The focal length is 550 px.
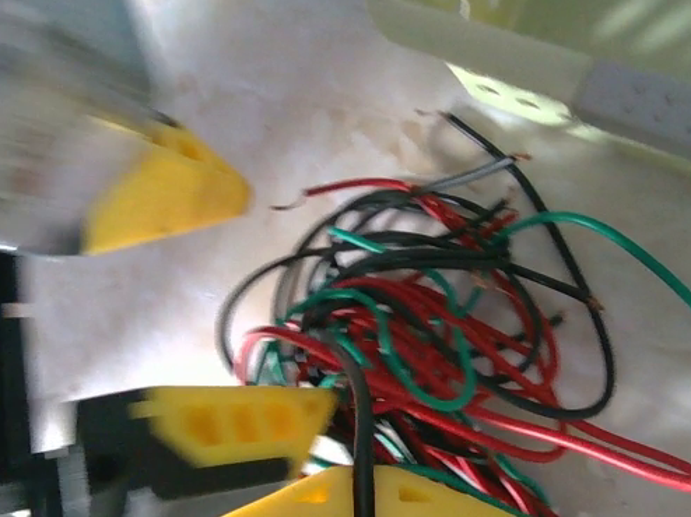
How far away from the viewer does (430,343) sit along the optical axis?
165 mm

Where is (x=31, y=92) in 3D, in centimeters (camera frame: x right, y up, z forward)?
(-4.7, 2.5, 8.5)

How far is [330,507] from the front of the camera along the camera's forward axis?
2.92 inches

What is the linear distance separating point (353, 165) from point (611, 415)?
0.455ft

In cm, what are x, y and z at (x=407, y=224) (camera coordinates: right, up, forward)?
(2.5, 1.4, 22.2)

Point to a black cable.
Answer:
[361,411]

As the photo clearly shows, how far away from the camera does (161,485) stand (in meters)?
0.107

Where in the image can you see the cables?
(466, 327)

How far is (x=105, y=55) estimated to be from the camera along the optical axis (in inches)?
3.53

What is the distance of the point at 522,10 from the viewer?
8.24 inches

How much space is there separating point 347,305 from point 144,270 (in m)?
0.152

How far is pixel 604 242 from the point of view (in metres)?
0.188

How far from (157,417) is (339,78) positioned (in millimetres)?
176

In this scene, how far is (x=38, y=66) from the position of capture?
8.3cm

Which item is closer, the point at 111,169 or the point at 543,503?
the point at 111,169

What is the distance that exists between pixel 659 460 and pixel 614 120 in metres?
0.117

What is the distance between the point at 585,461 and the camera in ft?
0.594

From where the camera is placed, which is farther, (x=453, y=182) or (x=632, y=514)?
(x=453, y=182)

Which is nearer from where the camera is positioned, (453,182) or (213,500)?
(213,500)
